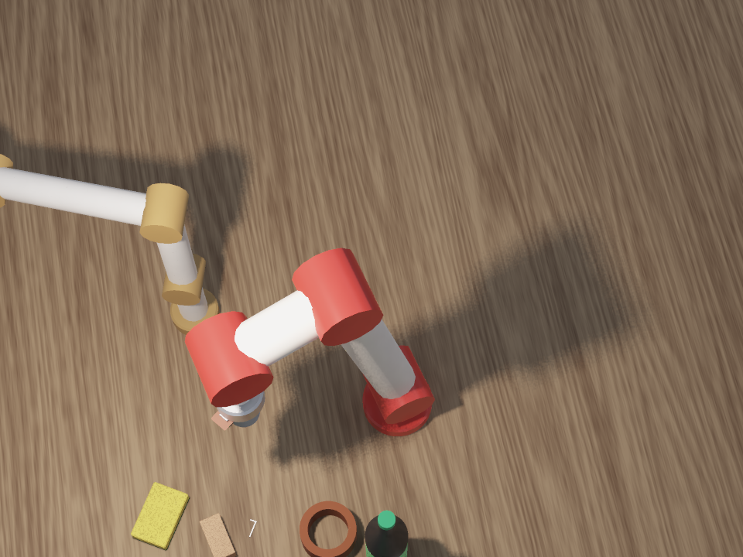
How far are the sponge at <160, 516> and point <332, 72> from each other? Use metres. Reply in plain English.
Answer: 1.05 meters
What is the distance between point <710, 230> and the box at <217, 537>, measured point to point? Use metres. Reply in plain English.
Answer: My estimate is 1.19 meters.
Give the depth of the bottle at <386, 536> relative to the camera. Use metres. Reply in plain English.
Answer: Close to 2.35 meters.
